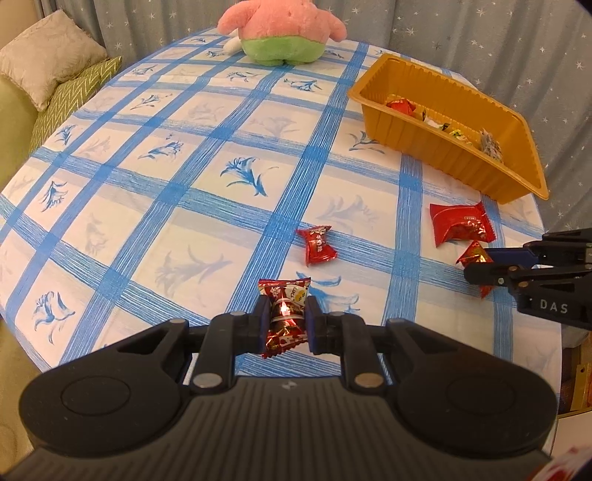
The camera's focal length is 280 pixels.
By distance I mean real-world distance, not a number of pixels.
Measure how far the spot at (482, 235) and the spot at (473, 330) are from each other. Approx. 95 millimetres
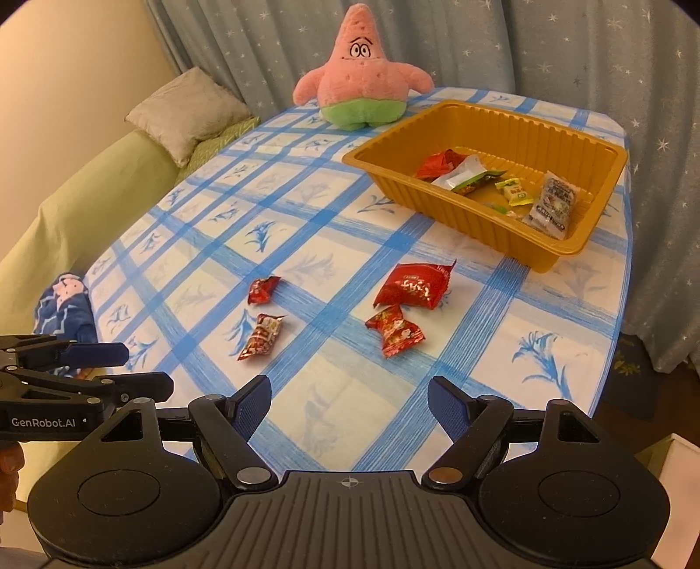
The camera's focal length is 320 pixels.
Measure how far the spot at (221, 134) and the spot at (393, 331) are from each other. Approx. 1347 millimetres
